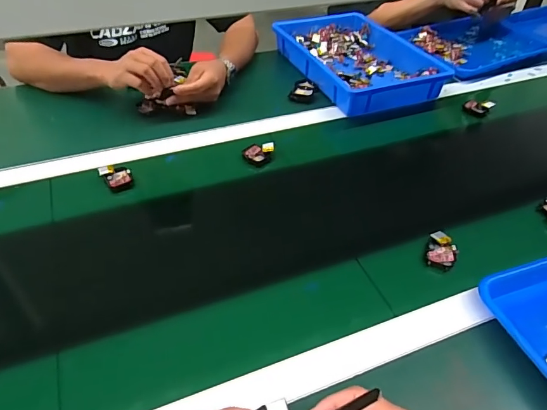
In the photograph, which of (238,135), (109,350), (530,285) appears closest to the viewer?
(109,350)

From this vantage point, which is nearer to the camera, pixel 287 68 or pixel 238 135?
pixel 238 135

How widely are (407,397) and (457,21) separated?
1099 millimetres

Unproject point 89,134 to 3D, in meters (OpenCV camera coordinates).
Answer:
(-0.337, -0.129, 0.739)

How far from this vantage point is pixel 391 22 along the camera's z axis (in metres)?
1.11

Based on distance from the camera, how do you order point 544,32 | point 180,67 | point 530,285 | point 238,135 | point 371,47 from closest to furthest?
point 530,285, point 238,135, point 180,67, point 371,47, point 544,32

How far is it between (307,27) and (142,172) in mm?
600

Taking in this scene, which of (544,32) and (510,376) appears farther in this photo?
(544,32)

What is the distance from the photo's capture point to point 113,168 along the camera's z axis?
24.99 inches

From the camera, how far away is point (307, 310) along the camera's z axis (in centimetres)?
45.1

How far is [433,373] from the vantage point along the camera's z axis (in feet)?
1.40

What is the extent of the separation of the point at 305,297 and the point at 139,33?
0.76m

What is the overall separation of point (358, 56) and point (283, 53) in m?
0.18

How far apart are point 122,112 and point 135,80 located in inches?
4.26

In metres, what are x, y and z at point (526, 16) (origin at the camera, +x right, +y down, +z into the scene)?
(0.799, -0.598, 1.307)

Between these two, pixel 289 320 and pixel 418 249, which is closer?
pixel 289 320

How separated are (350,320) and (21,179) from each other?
53.3 cm

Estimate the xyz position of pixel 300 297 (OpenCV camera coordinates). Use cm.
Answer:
(2.9, 10.2, 45.6)

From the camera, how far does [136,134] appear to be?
744 millimetres

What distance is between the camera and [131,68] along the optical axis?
0.69 m

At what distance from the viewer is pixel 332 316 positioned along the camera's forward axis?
17.79 inches

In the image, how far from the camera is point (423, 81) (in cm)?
79.4

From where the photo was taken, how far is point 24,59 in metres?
0.75
